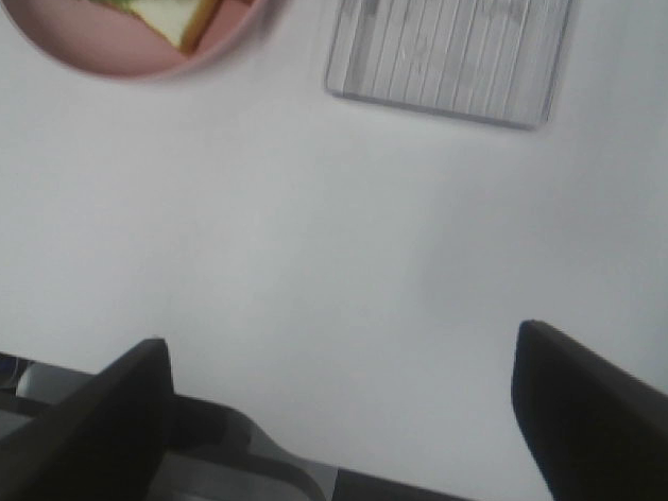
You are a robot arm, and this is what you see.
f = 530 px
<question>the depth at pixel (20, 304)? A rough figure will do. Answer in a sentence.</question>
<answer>It's 39 centimetres away.</answer>
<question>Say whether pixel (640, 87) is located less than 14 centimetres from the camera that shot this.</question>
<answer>no</answer>
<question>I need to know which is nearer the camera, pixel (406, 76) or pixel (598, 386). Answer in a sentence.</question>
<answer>Pixel (598, 386) is nearer.</answer>
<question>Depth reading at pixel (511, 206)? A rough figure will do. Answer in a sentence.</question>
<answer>That's 35 centimetres.</answer>
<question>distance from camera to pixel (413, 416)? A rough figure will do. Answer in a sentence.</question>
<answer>The depth is 37 centimetres.</answer>
